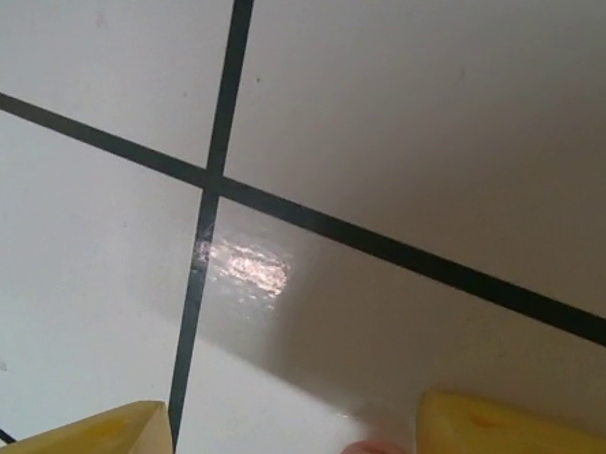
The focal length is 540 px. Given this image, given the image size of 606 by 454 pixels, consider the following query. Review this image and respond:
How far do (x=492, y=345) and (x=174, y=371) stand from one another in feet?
0.221

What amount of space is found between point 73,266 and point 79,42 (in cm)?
5.0

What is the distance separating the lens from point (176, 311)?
4.44 inches

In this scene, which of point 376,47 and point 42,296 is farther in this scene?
point 42,296

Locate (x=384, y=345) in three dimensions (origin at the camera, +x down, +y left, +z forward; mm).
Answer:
(20, -14, 93)

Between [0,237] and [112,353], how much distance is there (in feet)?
0.140

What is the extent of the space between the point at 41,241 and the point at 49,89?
0.037 metres

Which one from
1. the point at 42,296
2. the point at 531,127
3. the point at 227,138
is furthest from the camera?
the point at 42,296

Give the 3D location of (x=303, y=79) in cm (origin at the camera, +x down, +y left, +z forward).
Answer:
(-2.4, 0.0, 8.8)

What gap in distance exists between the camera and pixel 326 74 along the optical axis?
0.282 feet

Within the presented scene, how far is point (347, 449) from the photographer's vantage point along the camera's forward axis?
10.1cm

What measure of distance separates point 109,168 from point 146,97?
0.060 feet

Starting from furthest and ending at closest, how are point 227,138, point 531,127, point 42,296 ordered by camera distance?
point 42,296
point 227,138
point 531,127

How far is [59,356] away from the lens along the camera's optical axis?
13.4 centimetres

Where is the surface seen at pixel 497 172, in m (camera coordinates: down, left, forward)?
(-0.008, -0.028, 0.079)

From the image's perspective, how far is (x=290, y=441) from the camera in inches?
4.24

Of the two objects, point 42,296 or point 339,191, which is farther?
point 42,296

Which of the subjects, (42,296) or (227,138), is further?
(42,296)

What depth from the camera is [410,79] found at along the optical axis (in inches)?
3.17

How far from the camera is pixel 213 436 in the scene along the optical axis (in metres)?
0.117

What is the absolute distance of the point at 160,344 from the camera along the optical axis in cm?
11.7

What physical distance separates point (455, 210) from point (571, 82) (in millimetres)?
23

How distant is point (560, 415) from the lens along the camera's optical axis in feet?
0.272
